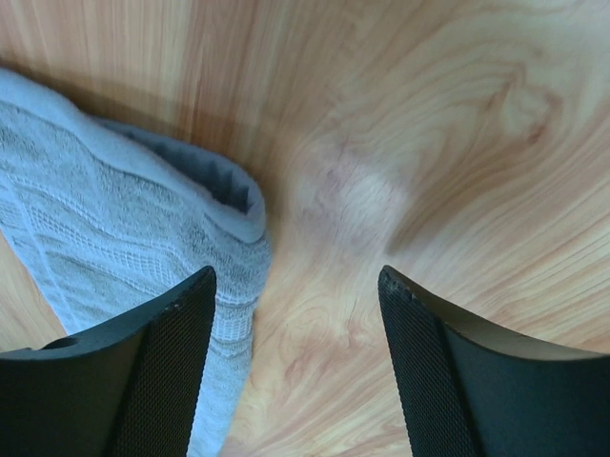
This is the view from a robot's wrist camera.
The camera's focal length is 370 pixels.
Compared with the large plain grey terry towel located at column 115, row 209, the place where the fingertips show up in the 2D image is lower.
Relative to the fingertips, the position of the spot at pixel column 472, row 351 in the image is lower.
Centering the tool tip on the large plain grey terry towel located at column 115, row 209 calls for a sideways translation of 8.3 centimetres to the left.
